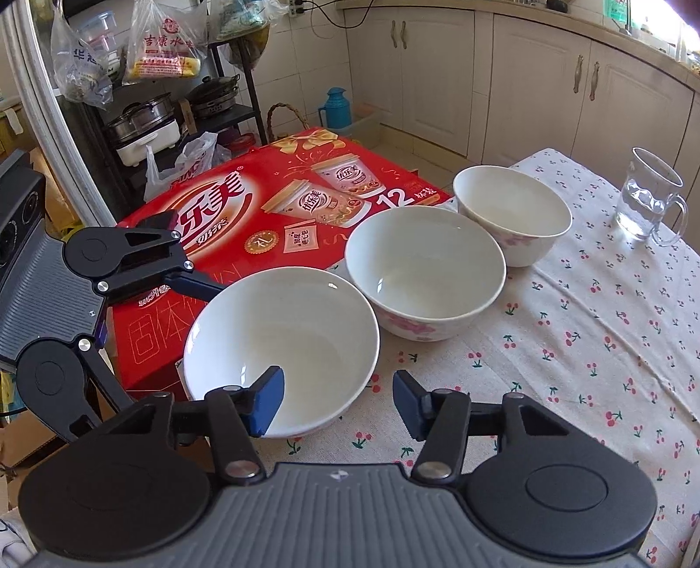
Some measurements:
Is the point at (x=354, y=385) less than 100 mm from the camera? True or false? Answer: False.
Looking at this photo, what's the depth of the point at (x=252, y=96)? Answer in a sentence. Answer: From where the picture was taken, the point at (x=252, y=96) is about 995 mm away.
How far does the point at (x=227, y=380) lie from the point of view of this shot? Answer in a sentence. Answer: From the look of it, the point at (x=227, y=380) is 177 mm from the camera.
